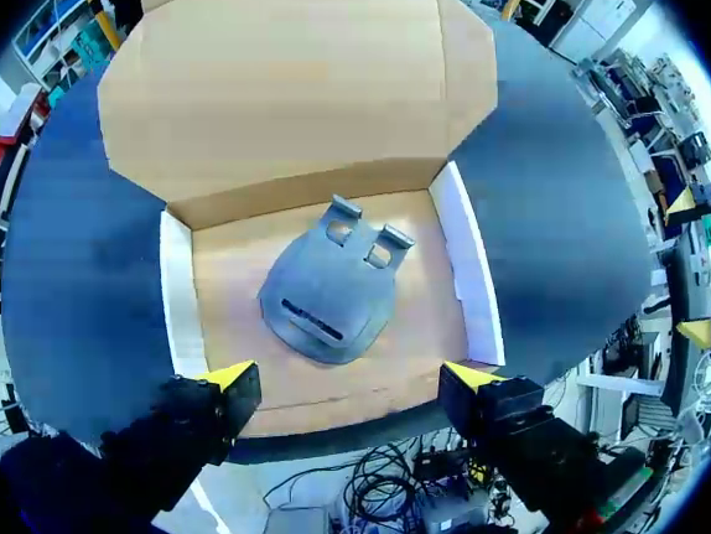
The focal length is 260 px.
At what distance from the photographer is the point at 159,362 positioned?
150mm

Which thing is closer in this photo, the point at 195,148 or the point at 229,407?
the point at 229,407

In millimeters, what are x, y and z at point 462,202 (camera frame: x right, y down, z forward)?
(68, -41, 153)

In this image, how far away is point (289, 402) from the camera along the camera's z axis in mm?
156

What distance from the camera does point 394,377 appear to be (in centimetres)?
16.6

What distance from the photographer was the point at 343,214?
162 mm

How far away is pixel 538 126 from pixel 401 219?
251 millimetres

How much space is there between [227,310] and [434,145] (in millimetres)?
176

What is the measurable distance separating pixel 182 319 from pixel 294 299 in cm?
7.7

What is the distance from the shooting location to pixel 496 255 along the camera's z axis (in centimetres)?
19.3

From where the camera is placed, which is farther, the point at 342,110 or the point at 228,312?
the point at 228,312

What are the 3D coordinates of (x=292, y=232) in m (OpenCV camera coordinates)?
(-0.043, -0.024, 0.177)

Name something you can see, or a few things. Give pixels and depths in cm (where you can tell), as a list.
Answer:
- lid [286, 81]
- open box [472, 273]: 15.5 cm
- metal phone stand [323, 301]: 15.2 cm
- dark table [76, 291]

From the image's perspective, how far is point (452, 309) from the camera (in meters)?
0.178

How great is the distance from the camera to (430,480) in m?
0.704

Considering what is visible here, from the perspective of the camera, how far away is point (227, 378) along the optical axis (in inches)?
3.15

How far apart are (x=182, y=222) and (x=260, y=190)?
6.7 cm
